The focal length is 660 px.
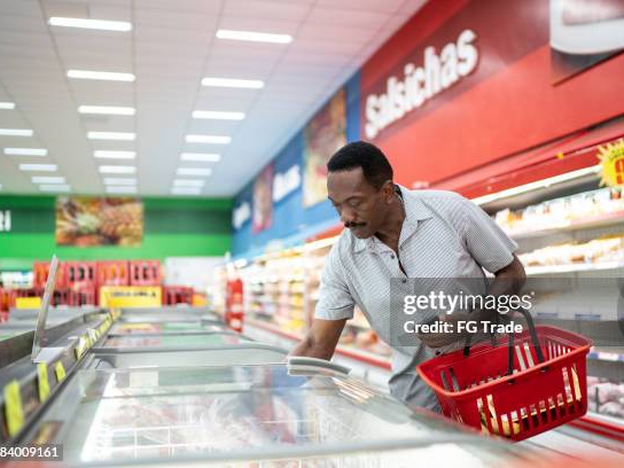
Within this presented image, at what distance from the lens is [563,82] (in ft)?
15.8

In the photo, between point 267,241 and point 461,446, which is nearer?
point 461,446

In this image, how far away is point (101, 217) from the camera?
20.2 meters

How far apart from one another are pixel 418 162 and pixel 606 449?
4.13 meters

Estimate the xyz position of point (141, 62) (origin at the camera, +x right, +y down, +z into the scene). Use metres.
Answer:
(-2.25, -2.26, 8.80)

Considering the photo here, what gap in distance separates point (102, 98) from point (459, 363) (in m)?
9.48

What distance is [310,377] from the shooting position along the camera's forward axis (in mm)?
1795

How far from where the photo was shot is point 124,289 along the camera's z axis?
967cm

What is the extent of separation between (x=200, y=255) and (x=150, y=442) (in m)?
19.7

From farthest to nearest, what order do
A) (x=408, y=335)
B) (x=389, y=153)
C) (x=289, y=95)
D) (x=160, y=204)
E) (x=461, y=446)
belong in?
(x=160, y=204) → (x=289, y=95) → (x=389, y=153) → (x=408, y=335) → (x=461, y=446)

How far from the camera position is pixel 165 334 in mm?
4025

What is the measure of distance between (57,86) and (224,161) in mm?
5794

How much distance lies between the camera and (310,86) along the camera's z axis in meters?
10.00

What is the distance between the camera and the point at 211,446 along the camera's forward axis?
4.42 feet

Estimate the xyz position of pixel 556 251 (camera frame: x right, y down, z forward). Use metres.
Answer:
(1.64, 0.12, 4.40)

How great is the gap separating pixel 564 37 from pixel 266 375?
396cm

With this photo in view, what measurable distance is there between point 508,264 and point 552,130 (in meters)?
3.24

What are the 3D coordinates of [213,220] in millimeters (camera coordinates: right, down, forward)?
(-3105, -418, 21060)

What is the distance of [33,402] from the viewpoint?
4.07 feet

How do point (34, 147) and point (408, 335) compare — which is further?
point (34, 147)

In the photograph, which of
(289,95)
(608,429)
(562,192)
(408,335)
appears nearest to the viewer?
(408,335)

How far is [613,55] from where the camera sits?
14.1ft

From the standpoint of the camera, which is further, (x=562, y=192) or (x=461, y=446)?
(x=562, y=192)
